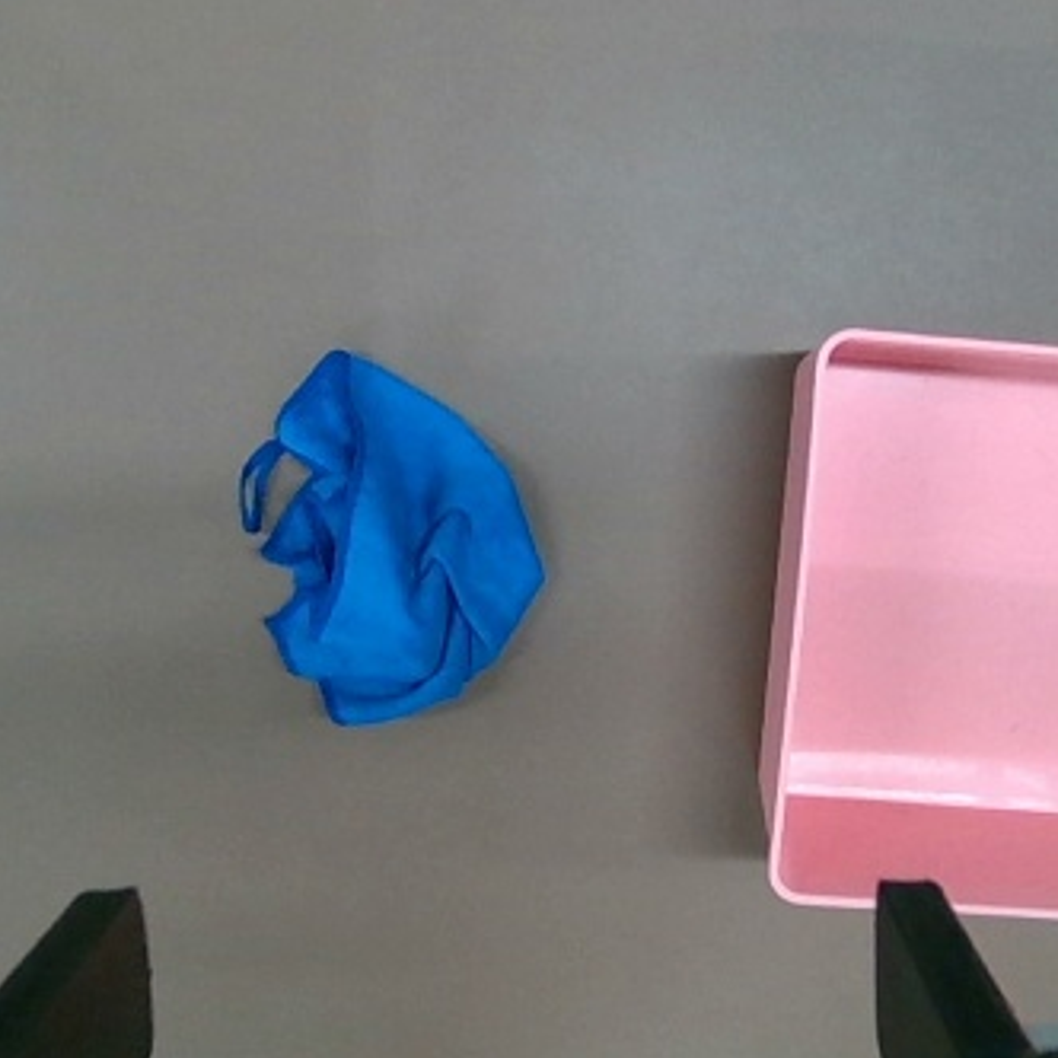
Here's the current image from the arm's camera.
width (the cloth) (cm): 15
